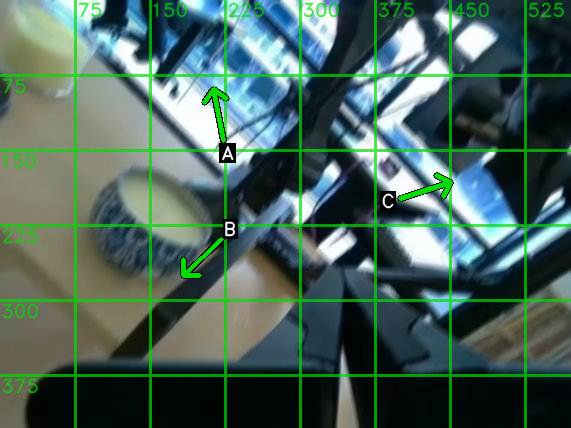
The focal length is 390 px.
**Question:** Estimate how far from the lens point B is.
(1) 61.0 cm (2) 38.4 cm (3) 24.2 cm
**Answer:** (3) 24.2 cm

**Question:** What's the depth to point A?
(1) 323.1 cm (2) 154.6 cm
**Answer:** (1) 323.1 cm

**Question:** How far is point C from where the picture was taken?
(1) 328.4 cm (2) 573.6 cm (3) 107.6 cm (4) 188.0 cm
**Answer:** (1) 328.4 cm

